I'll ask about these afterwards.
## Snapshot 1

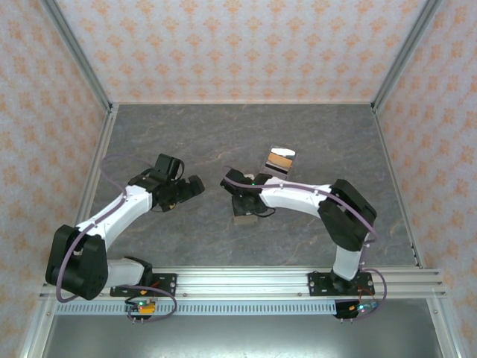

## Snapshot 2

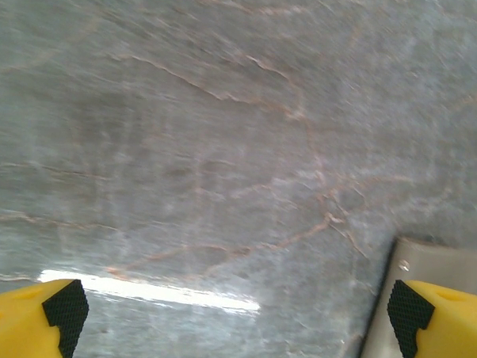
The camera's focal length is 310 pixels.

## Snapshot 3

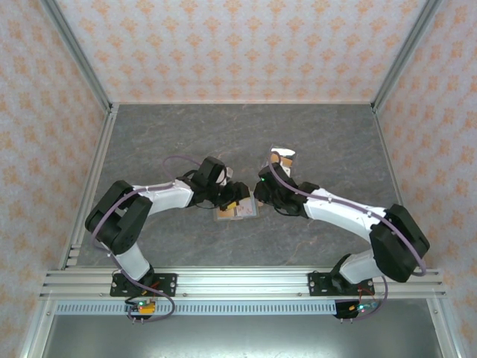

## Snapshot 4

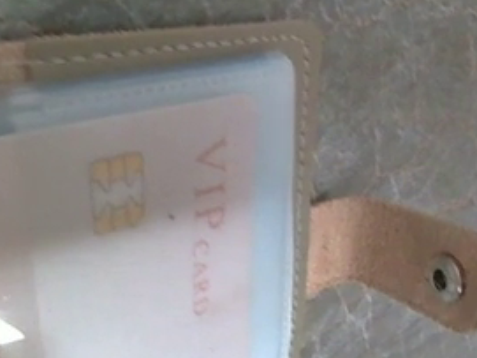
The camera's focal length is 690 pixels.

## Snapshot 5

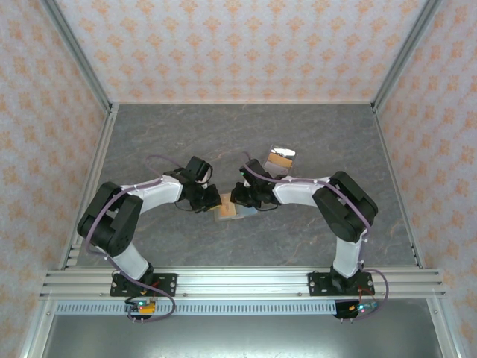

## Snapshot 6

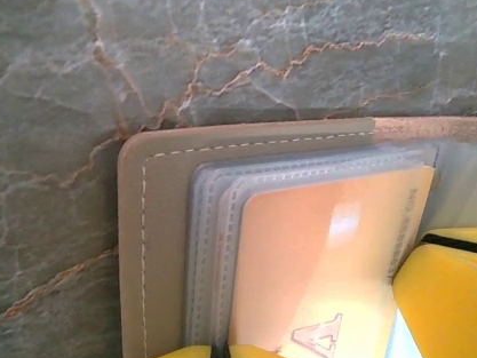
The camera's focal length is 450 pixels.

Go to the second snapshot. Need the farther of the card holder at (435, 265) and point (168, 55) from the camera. the card holder at (435, 265)
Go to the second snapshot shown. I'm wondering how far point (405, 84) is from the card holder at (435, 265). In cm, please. 12.8 cm
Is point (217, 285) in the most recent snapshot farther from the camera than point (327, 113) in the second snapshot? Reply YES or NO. NO
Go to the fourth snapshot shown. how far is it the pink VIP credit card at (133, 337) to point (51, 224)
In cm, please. 2.6 cm
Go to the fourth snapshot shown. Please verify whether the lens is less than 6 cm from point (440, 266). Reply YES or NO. NO
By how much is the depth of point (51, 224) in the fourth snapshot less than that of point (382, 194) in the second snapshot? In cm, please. 10.8 cm
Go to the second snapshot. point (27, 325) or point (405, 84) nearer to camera point (27, 325)
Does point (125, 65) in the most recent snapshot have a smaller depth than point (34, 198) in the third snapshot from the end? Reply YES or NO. YES
